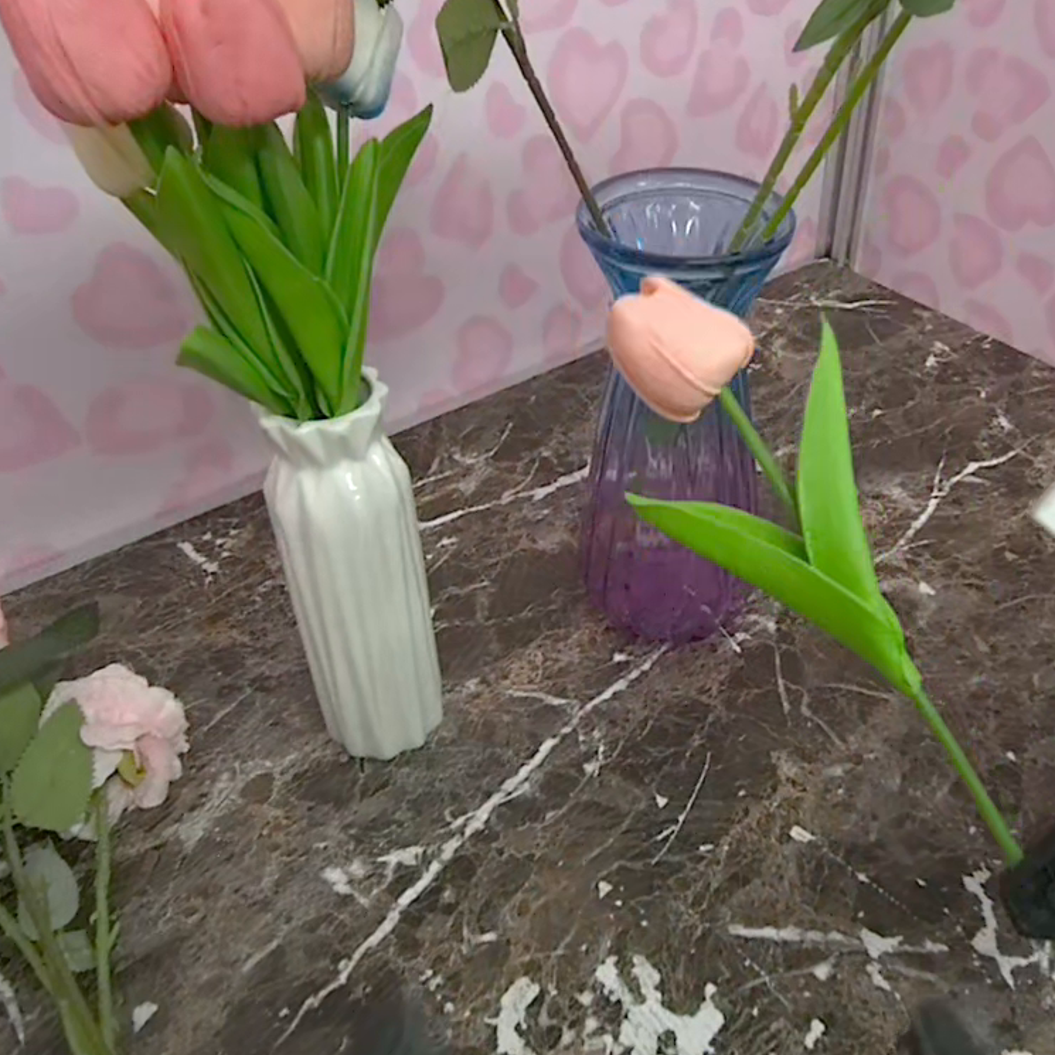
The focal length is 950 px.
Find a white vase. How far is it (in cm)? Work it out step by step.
Pixel: (339, 476)
Opposite edges: (288, 584), (421, 551)
Apparent size = sqrt((421 - 288)**2 + (584 - 551)**2) = 137 px
Physical size ~ 5.7 cm
Distance = focal length * physical size / apparent size = 950 * 5.7 / 137 = 39.5 cm
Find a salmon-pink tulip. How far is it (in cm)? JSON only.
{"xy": [84, 29], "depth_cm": 24.4}
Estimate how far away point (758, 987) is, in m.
0.396
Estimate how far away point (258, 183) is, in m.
0.315
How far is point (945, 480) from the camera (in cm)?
66.5
